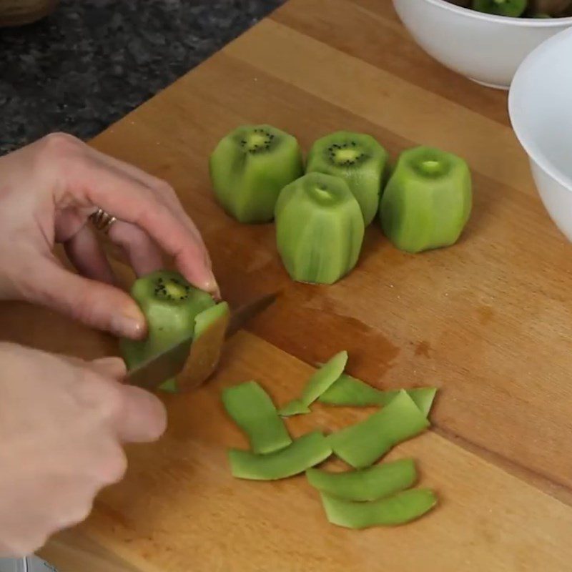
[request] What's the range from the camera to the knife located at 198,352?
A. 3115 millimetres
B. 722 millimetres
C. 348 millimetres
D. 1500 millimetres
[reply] B
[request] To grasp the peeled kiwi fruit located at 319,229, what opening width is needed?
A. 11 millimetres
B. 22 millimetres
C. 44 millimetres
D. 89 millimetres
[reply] C
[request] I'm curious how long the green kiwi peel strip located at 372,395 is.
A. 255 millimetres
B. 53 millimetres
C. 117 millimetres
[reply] B
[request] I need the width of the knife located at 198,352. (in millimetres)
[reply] 21 millimetres.
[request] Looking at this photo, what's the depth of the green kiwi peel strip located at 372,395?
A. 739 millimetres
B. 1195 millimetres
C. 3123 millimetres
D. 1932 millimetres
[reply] A
